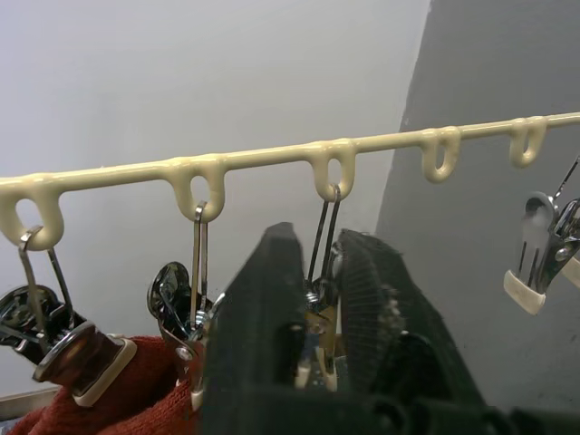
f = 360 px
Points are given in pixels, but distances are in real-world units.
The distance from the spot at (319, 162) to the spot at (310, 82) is 23.2 inches.
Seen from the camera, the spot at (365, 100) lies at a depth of 29.6 inches.
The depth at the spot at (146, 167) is 4.8 inches.
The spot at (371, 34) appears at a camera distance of 26.8 inches.
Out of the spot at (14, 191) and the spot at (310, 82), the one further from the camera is the spot at (310, 82).
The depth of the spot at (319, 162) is 5.6 inches.
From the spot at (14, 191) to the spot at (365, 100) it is 28.5 inches.
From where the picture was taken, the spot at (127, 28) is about 21.4 inches away.
